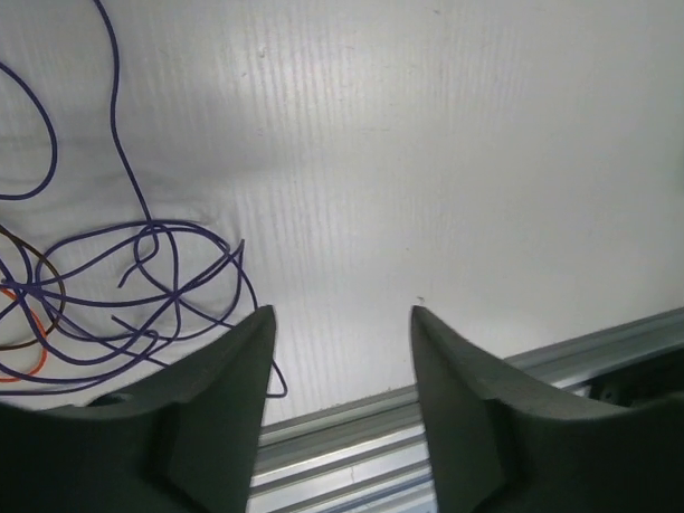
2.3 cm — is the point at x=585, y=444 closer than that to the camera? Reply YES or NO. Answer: NO.
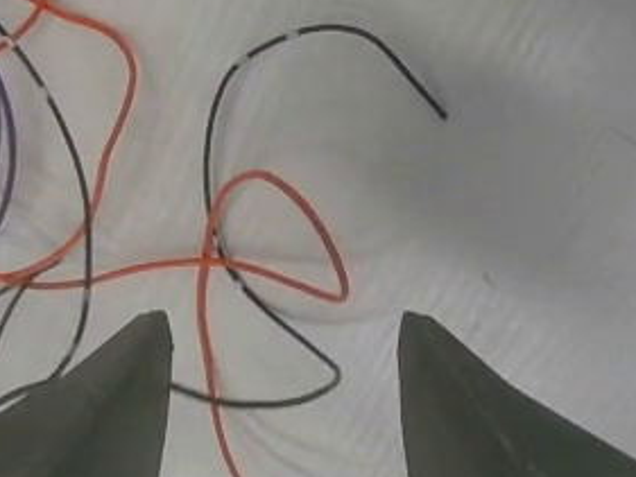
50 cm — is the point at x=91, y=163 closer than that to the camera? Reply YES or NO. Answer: YES.
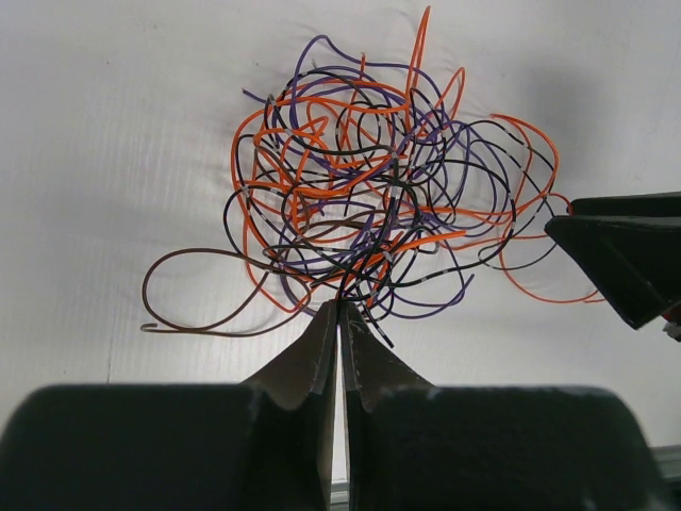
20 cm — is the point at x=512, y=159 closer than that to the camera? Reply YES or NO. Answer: NO.
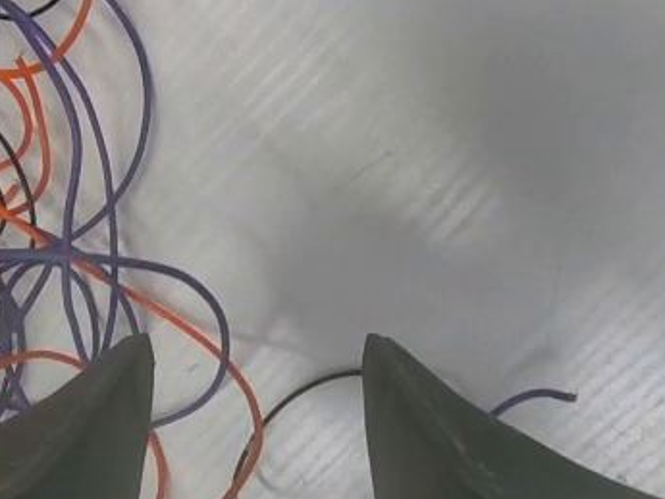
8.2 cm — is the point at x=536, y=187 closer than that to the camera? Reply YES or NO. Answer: NO.
